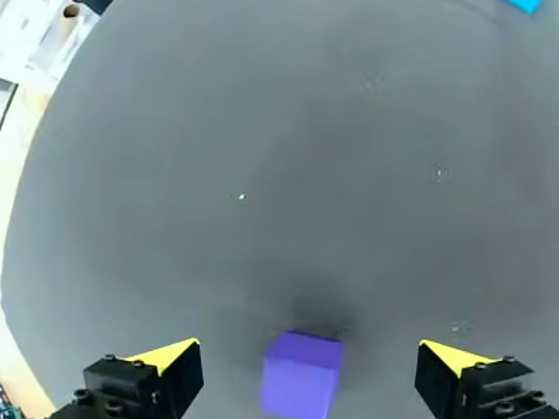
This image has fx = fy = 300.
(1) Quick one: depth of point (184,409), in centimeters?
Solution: 8.5 centimeters.
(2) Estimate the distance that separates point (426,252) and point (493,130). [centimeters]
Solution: 7.1 centimeters.
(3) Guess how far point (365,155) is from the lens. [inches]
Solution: 5.3 inches.
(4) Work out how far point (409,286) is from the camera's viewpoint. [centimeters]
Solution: 12.4 centimeters.
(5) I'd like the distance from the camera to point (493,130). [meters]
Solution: 0.116 meters.
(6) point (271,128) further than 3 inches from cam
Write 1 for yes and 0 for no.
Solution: 1
